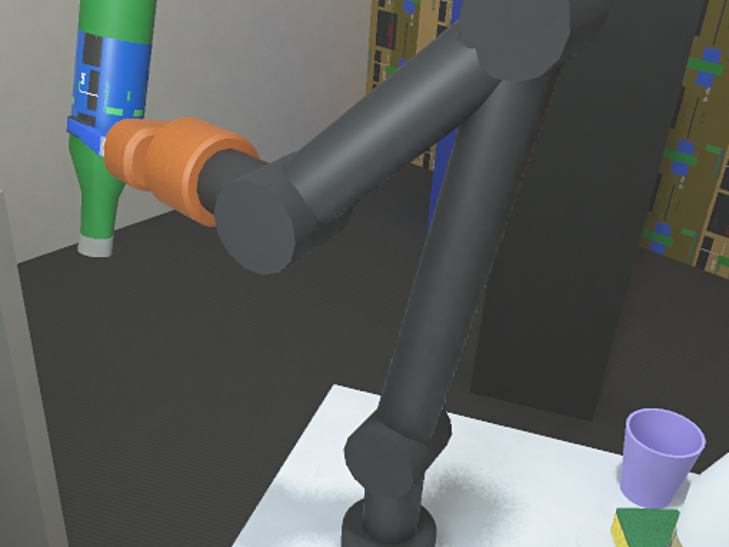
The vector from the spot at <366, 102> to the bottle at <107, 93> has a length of 1 ft.
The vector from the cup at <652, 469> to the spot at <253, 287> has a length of 7 ft.
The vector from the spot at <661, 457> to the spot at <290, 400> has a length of 5 ft.
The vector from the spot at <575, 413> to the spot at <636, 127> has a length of 3 ft.
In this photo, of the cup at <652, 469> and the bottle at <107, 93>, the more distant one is the cup.
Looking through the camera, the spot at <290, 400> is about 8 ft away.
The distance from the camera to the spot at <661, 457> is 3 ft.
